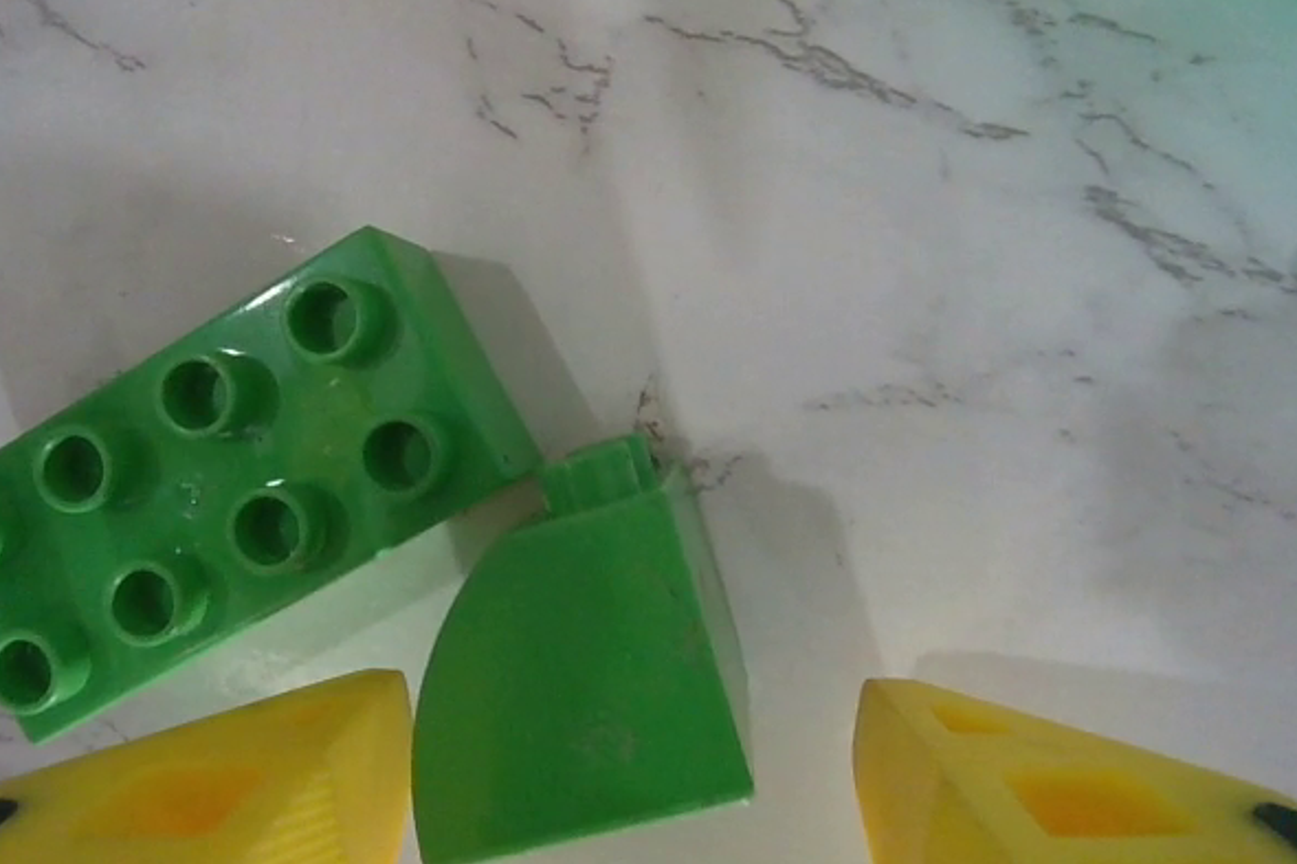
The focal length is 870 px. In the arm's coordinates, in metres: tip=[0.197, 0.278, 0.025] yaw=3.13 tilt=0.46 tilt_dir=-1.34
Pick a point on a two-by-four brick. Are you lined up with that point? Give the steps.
Two-by-four brick: pixel (203, 471)
Spot straight below the gripper: (636, 721)
Offset right in the picture ≈ -0.045 m
Offset up in the picture ≈ 0.026 m
Picture right, in the arm's axes = (cos(yaw), sin(yaw)) = (cos(3.13), sin(3.13)) = (-1.000, 0.012)
Picture up, in the arm's axes = (-sin(yaw), cos(yaw)) = (-0.012, -1.000)
Move = offset right × picture right + offset up × picture up = -0.045 × (-1.000, 0.012) + 0.026 × (-0.012, -1.000) = (0.045, -0.027) m
Target = tip + move = (0.197, 0.278) + (0.045, -0.027) = (0.242, 0.251) m
Distance to move = √(0.045² + (-0.027)²) = 0.052 m
Lined up (within 0.02 m)? 0.052 ≥ 0.02, so no
